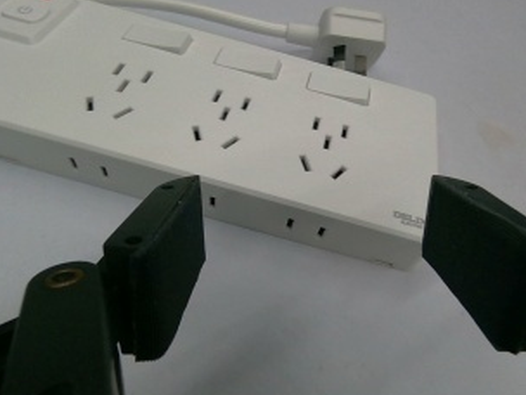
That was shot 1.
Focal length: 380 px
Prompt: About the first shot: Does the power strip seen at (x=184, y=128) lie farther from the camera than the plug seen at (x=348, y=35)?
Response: no

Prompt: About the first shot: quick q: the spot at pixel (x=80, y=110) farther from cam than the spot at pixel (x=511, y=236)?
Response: yes

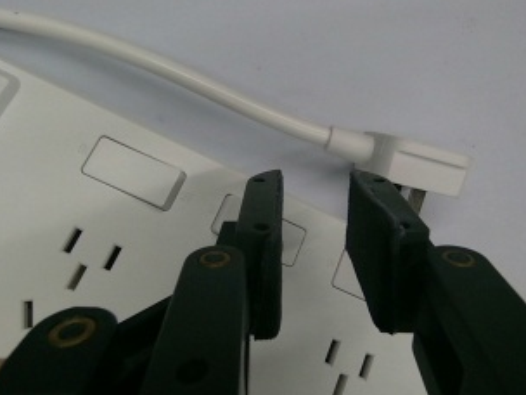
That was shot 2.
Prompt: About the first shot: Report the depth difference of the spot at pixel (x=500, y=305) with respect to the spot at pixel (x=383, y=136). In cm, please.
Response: -8.6 cm

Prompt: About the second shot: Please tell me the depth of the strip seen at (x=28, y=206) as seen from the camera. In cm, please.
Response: 11.6 cm

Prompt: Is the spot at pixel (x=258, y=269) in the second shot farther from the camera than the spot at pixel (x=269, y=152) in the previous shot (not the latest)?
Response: no

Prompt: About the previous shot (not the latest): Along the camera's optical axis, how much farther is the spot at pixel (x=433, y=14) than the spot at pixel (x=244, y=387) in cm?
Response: 14.6 cm

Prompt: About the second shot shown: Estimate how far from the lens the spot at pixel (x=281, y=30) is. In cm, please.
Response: 16.7 cm

